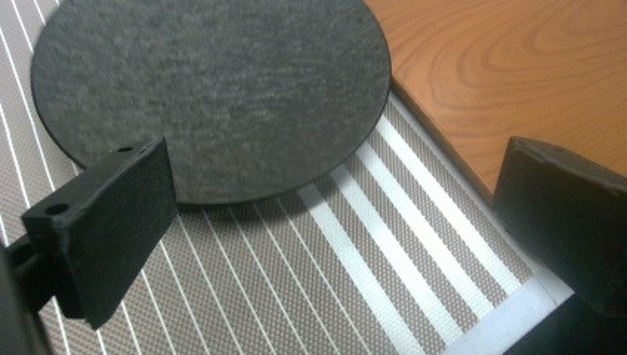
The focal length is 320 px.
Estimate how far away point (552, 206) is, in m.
0.073
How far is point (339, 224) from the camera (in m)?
0.179
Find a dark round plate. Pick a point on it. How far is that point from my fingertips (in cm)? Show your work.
Where the fingertips would meet: at (327, 163), depth ≈ 10.8 cm
Dark round plate: at (249, 77), depth ≈ 20.4 cm
Ahead = object depth − fingertip depth = 20.4 − 10.8 = 9.6 cm
Right of the fingertips ≈ -4.6 cm
Down from the fingertips ≈ -5.9 cm
Total distance = √(ahead² + right² + down²) = √(9.6² + (-4.6)² + (-5.9)²) = 12.2 cm
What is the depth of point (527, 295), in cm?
17.3
